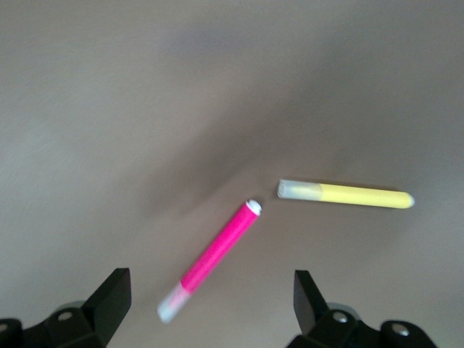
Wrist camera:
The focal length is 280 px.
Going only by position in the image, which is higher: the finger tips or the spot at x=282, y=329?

the finger tips

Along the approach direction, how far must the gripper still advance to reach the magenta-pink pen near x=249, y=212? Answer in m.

roughly 0.072 m

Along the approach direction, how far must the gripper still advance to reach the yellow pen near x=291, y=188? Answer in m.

roughly 0.077 m

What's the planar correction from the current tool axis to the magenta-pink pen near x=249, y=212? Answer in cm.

right by 2.4 cm and up by 2.1 cm

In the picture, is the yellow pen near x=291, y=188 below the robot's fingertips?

no

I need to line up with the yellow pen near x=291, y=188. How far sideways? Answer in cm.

right by 6.0 cm

